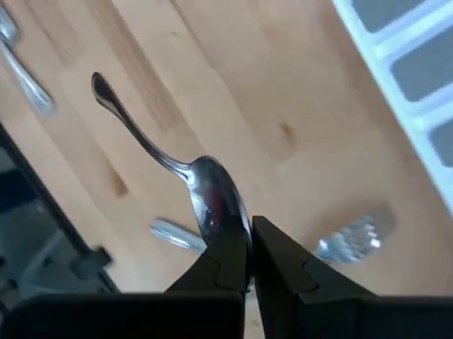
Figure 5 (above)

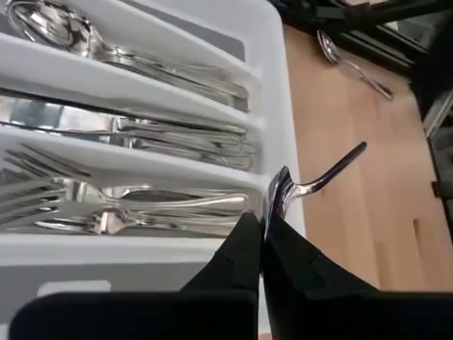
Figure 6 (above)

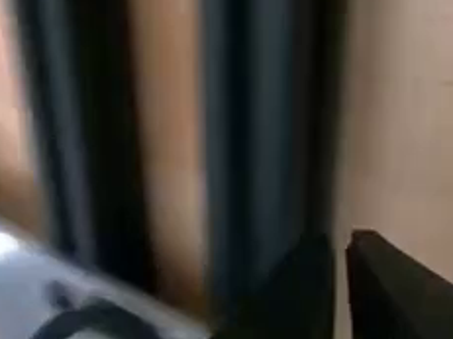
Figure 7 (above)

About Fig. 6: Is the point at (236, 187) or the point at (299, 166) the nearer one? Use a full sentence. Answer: In the depth comparison of the point at (236, 187) and the point at (299, 166), the closer one is the point at (236, 187).
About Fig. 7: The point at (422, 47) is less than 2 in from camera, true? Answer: no
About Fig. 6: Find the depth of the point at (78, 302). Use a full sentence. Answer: The photo places the point at (78, 302) at a depth of 1.4 in.
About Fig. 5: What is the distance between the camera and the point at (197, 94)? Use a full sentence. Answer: The photo places the point at (197, 94) at a depth of 10.6 in.
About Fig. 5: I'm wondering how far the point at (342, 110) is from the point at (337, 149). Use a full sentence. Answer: In the real scene, the point at (337, 149) and the point at (342, 110) are separated by 1.3 in, point to point.
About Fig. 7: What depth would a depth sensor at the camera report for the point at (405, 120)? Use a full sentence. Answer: Measured from the camera, the point at (405, 120) is 4.6 in away.
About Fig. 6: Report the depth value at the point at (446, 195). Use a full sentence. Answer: The point at (446, 195) has a depth from the camera of 18.2 in.
